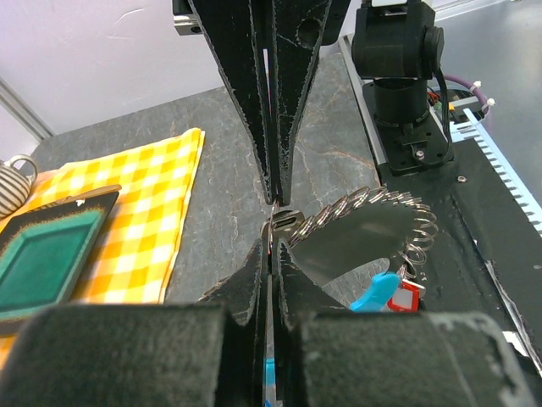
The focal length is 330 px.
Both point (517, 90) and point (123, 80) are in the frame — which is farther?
point (123, 80)

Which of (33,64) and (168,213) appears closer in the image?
(168,213)

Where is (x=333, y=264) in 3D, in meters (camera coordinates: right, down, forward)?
(0.031, 0.033, 0.180)

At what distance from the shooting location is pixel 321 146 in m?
0.460

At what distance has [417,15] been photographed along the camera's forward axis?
1.029 ft

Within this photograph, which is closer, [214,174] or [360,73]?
[360,73]

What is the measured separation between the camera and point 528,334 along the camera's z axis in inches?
9.56

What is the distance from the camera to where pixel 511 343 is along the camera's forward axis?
243 millimetres

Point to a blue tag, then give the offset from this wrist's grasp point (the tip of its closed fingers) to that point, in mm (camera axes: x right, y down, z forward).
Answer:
(377,292), offset (67, 38, 63)

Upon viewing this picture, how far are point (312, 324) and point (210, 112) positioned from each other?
2.033 ft

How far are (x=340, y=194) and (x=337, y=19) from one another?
25.9cm

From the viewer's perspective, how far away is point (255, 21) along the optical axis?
106 millimetres

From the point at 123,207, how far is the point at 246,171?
0.194m

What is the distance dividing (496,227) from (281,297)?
0.299 m

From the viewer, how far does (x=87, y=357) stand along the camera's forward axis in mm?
30

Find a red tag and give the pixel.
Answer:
(406, 298)

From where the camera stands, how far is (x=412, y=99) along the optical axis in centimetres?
38.6

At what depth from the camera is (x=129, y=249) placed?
16.80 inches

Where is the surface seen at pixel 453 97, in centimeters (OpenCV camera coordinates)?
(23.9, -14.3, 44.3)
